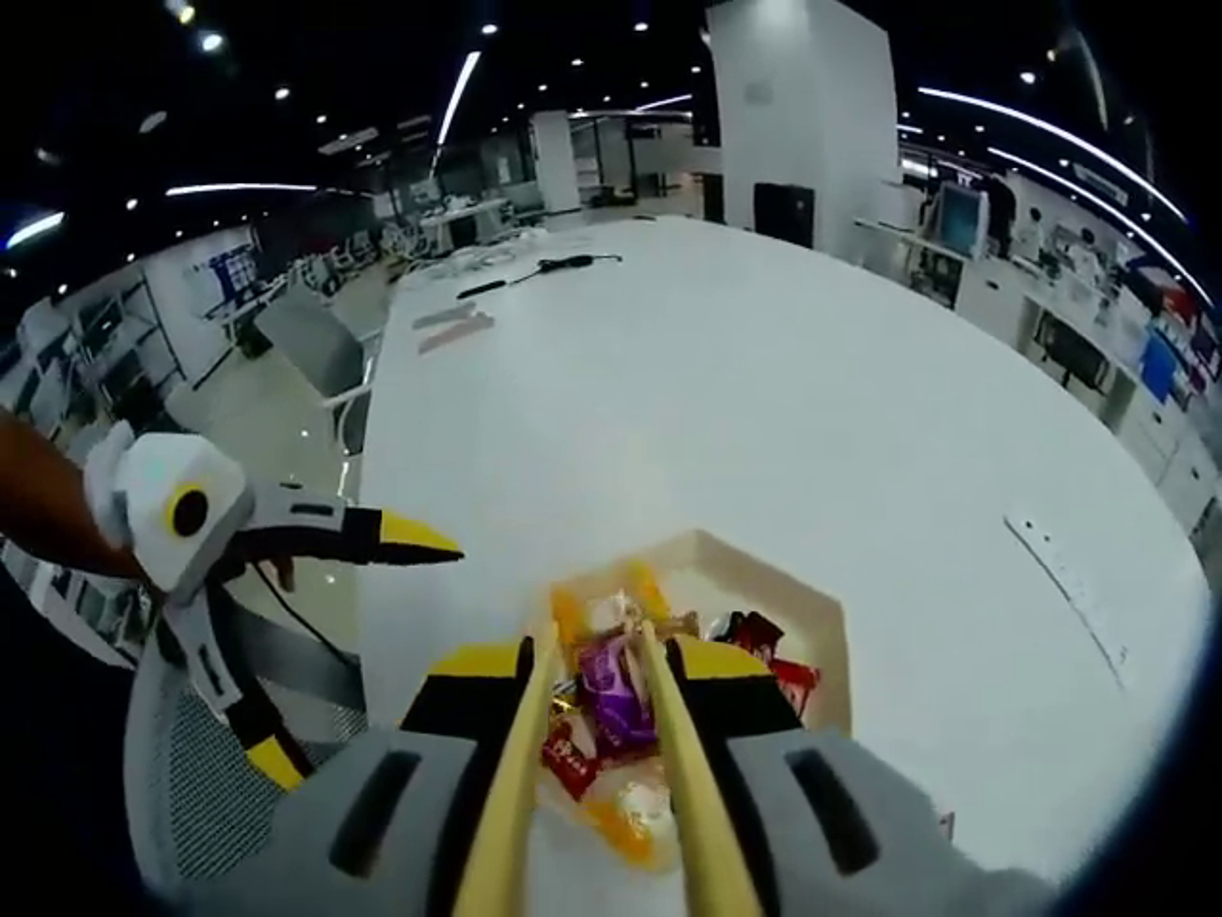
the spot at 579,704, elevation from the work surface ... 1.6 centimeters
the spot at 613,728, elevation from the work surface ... 2.6 centimeters
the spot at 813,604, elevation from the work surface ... 2.6 centimeters
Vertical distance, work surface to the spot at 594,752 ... 1.7 centimeters
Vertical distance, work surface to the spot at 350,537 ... 12.2 centimeters
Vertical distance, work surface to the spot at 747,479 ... 0.0 centimeters
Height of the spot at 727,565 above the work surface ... 2.1 centimeters
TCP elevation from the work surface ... 12.8 centimeters
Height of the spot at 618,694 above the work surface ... 3.0 centimeters
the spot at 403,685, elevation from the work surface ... 0.0 centimeters
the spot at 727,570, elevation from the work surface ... 1.8 centimeters
